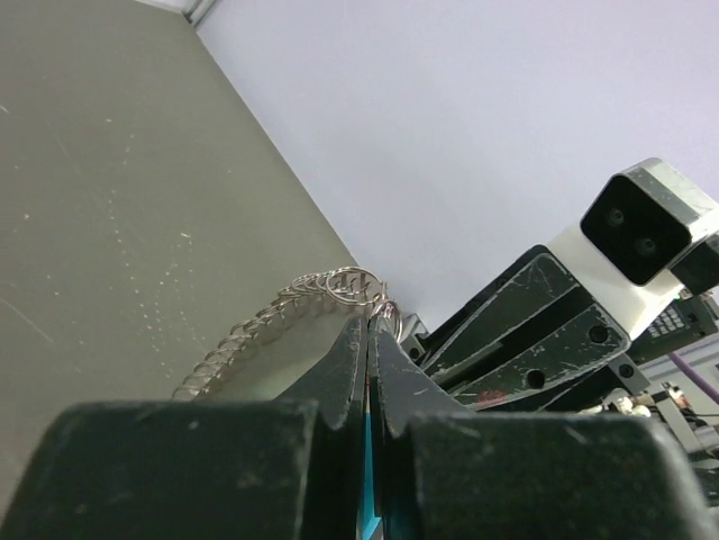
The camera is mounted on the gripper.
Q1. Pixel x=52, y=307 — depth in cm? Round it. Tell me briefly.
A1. It's roughly 37 centimeters from the lens.

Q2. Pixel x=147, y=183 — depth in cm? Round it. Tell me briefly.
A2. It's roughly 52 centimeters from the lens.

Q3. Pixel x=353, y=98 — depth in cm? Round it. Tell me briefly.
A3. It's roughly 79 centimeters from the lens.

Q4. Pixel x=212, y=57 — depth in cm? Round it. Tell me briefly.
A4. It's roughly 80 centimeters from the lens.

